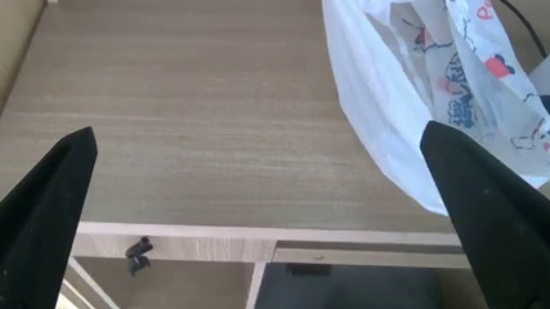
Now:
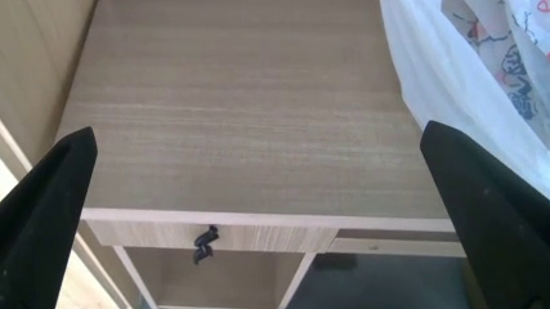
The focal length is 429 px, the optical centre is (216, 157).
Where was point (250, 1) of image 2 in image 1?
[199, 8]
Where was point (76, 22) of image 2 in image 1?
[18, 30]
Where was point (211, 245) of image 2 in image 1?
[147, 255]
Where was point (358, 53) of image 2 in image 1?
[303, 60]
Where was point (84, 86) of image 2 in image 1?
[22, 95]
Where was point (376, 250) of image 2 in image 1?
[322, 259]
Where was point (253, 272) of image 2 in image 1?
[222, 278]
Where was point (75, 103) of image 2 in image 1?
[12, 113]
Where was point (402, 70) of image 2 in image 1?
[339, 78]
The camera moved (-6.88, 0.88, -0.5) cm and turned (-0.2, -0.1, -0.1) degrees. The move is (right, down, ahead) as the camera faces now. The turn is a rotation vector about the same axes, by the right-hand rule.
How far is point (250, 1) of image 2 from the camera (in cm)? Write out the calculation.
Match in image 1: (199, 8)
Lens distortion: small
Without the rotation = (199, 8) rotated by (0.2, 0.1, 0.1) degrees = (200, 6)
Parallax in x = 200 - 250 = -50 px
Pixels from centre = 200 - 216 = -16 px
Depth = (focal length * move right - pixels from centre * move ahead) / parallax = (429 * (-6.88) - (-16) * (-0.5)) / (-50) = (-2951.52 - 8) / (-50) = -2959.52 / (-50) = 59.2 cm
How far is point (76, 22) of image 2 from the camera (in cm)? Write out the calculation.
Match in image 1: (18, 30)
Lens distortion: small
Without the rotation = (18, 30) rotated by (0.2, 0.1, 0.1) degrees = (19, 28)
Parallax in x = 19 - 76 = -57 px
Pixels from centre = 19 - 216 = -197 px
Depth = (focal length * move right - pixels from centre * move ahead) / parallax = (429 * (-6.88) - (-197) * (-0.5)) / (-57) = (-2951.52 - 98.5) / (-57) = -3050.02 / (-57) = 53.5 cm
